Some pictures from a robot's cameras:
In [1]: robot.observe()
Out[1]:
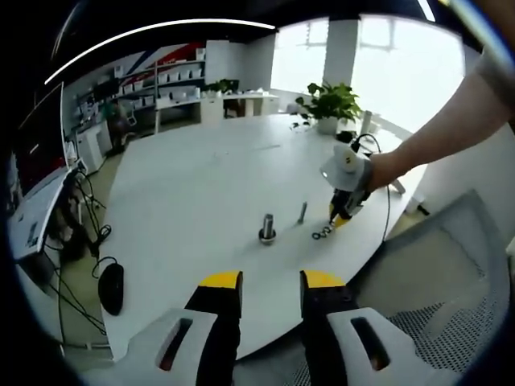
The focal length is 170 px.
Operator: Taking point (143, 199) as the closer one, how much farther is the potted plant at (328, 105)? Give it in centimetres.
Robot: 46 centimeters.
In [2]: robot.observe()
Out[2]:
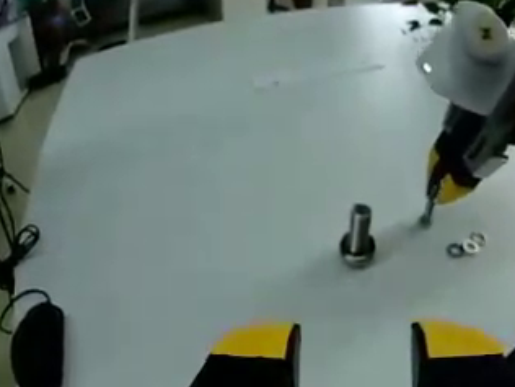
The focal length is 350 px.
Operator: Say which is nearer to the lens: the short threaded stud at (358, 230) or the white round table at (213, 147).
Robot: The short threaded stud.
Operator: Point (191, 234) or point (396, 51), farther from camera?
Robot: Point (396, 51).
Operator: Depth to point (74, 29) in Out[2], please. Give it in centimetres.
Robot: 394 centimeters.
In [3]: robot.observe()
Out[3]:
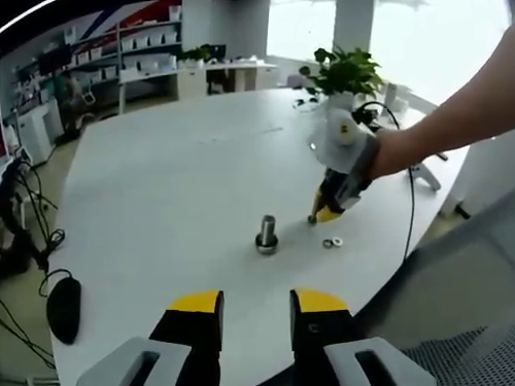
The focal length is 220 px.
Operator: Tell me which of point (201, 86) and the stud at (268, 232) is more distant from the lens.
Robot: Point (201, 86).
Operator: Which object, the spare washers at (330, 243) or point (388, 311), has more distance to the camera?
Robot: The spare washers at (330, 243).
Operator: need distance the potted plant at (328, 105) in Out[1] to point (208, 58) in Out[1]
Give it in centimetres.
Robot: 512 centimeters.
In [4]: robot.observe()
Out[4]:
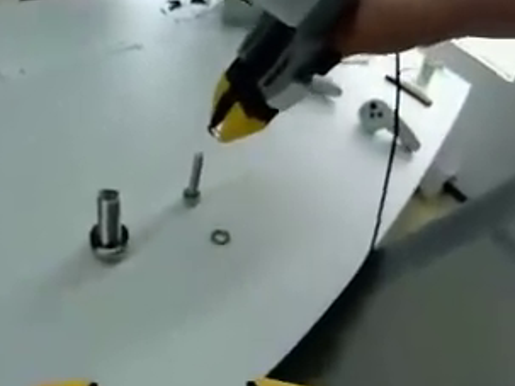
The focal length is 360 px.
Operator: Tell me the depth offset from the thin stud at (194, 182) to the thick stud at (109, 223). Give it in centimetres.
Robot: -9 centimeters.
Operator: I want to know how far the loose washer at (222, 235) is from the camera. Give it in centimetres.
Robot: 35 centimeters.
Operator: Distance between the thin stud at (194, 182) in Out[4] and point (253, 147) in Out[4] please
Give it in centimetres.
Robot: 15 centimeters.
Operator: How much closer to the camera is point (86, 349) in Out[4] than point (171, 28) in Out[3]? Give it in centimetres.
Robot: 357 centimeters.
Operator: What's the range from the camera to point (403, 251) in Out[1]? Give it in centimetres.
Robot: 30 centimeters.
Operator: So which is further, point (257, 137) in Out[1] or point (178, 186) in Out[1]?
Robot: Point (257, 137) in Out[1].
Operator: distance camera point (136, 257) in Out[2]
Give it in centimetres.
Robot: 37 centimeters.
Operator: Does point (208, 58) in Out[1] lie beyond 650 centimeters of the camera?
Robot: No.
